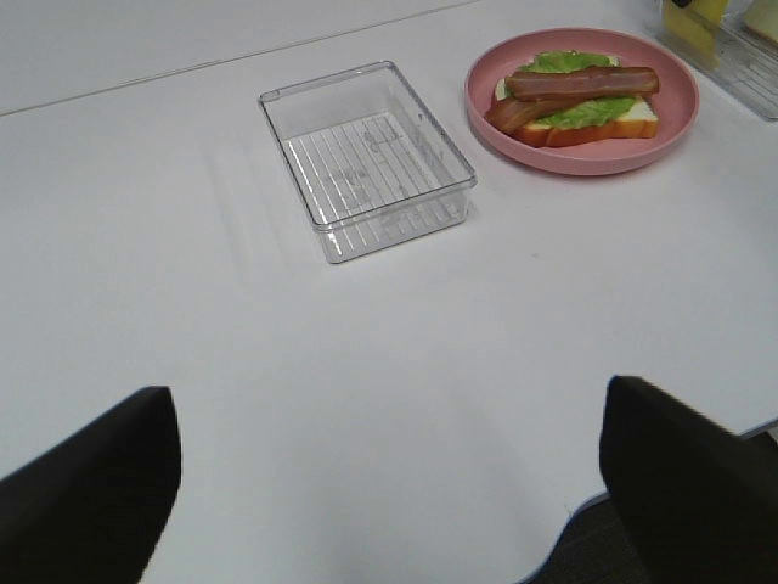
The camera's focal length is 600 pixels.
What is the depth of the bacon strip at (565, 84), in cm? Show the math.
True size ≈ 13.6 cm
Opposite edges: (508, 87), (658, 80)
Size in pixels = √((658 - 508)² + (87 - 80)²) = 150 px
Depth = focal length × true size / size in pixels = 600 × 13.6 / 150 = 54.4 cm
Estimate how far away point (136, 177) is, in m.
0.56
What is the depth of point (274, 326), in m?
0.44
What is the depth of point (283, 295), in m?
0.46
